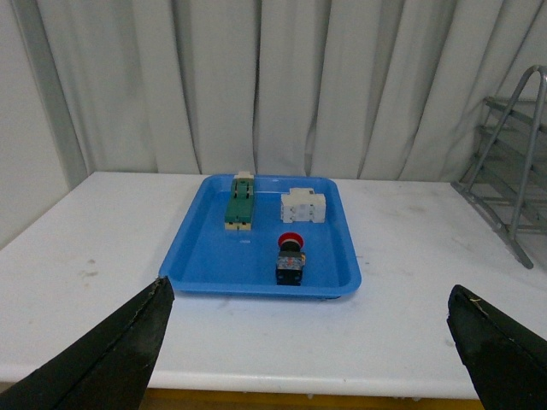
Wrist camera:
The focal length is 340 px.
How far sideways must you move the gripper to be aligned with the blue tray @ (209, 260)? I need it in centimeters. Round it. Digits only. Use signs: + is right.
-10
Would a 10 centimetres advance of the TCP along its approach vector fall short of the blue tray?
Yes
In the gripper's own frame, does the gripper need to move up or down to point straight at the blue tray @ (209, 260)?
down
